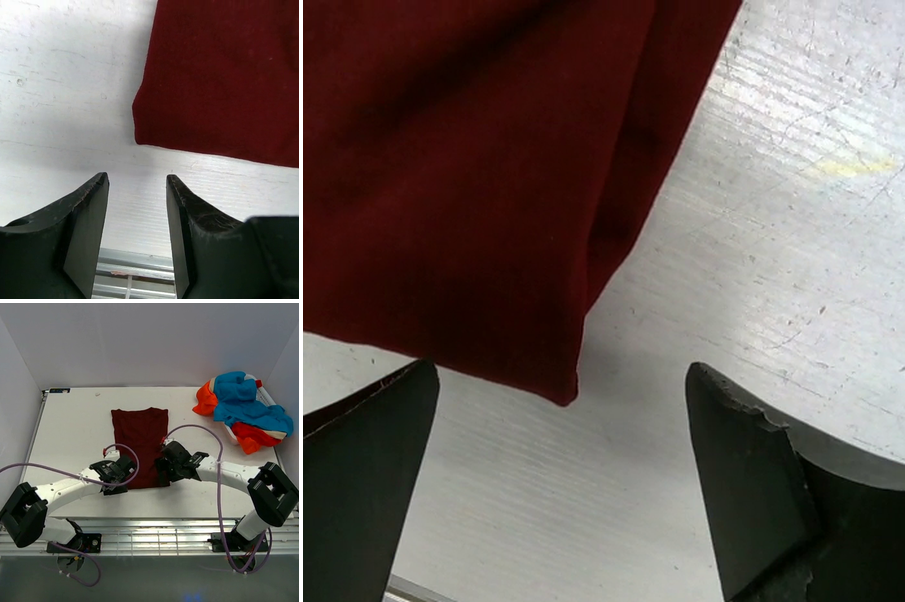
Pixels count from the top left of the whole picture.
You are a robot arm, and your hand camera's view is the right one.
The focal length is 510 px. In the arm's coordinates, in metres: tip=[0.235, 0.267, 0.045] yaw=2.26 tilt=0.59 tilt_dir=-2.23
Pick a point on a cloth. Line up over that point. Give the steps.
Cloth: pixel (400, 168)
Going straight down, the gripper lands at: (572, 349)
Gap right in the picture ≈ -0.052 m
Gap up in the picture ≈ 0.057 m
Picture right, in the arm's axes = (cos(yaw), sin(yaw)) = (cos(2.26), sin(2.26)) = (-0.636, 0.772)
Picture up, in the arm's axes = (-sin(yaw), cos(yaw)) = (-0.772, -0.636)
Move = gap right · picture right + gap up · picture up = -0.052 · (-0.636, 0.772) + 0.057 · (-0.772, -0.636) = (-0.011, -0.076) m
Goal = tip + move = (0.235, 0.267) + (-0.011, -0.076) = (0.224, 0.191) m
Distance to move = √((-0.011)² + (-0.076)²) = 0.077 m
Lined up to begin with (within 0.02 m)? 0.077 ≥ 0.02, so no
